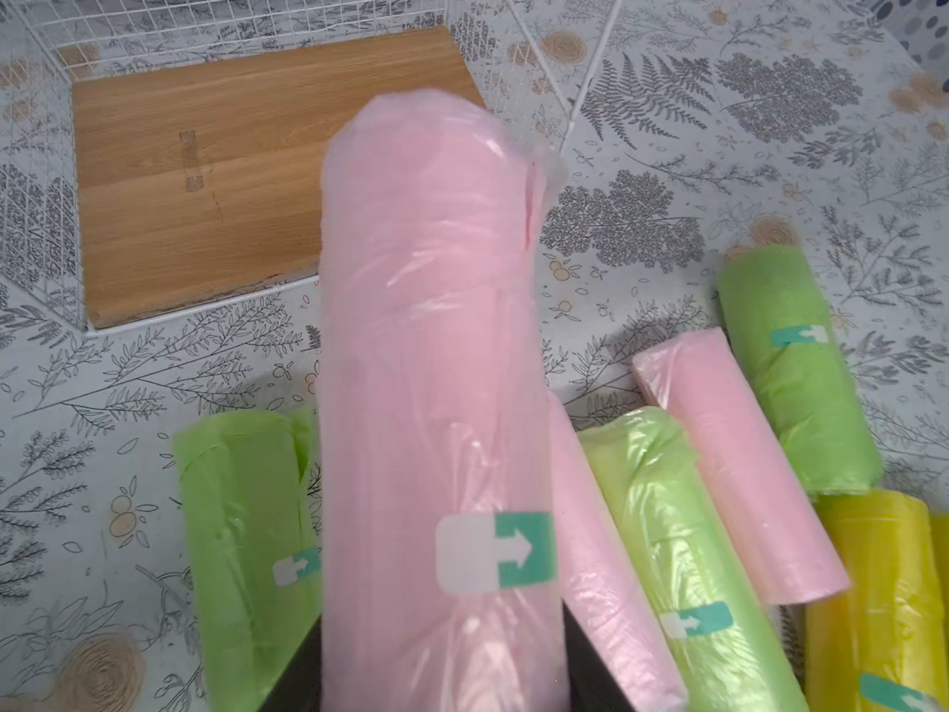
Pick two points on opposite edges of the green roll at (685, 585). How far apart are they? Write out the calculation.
Actual size ≈ 4.4 cm
Opposite edges: (649, 600), (741, 564)
Apparent size = √((741 − 649)² + (600 − 564)²) = 99 px
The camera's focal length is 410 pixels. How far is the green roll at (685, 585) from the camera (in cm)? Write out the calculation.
Distance from the camera = focal length × actual size ÷ apparent size = 410 × 4.4 ÷ 99 = 18.2 cm
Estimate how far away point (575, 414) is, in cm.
25.7
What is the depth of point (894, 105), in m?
0.385
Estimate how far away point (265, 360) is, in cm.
25.2
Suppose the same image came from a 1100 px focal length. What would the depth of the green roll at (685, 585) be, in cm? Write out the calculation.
Distance from the camera = focal length × actual size ÷ apparent size = 1100 × 4.4 ÷ 99 = 48.9 cm
